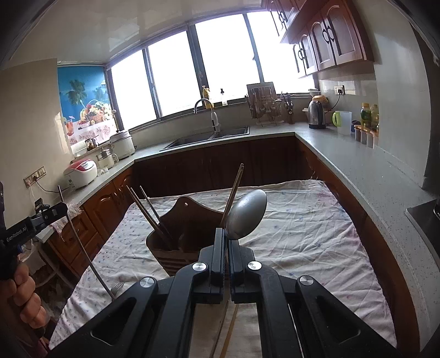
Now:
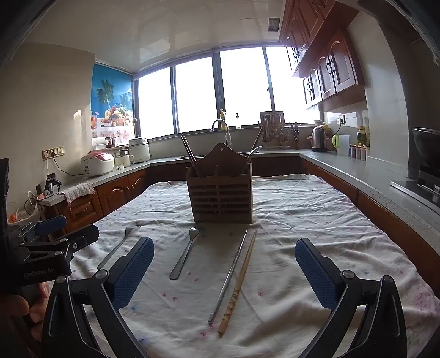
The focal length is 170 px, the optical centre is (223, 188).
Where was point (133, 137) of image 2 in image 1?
[115, 130]
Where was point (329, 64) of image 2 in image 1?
[326, 31]
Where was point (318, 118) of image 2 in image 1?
[312, 86]
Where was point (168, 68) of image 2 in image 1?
[140, 50]
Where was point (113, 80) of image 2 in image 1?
[83, 77]
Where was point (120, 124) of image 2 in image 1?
[99, 120]
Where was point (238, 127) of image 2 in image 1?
[224, 103]
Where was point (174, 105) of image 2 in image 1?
[153, 88]
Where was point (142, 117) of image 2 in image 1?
[121, 107]
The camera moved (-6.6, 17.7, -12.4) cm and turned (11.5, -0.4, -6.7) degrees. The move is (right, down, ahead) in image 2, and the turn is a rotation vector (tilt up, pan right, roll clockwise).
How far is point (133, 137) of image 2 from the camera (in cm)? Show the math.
In image 1: (115, 130)
Lens distortion: too large to triangulate
Depth ≈ 222.5 cm
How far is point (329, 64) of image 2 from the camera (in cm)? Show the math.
In image 1: (326, 31)
Lens distortion: too large to triangulate
Depth ≈ 79.9 cm
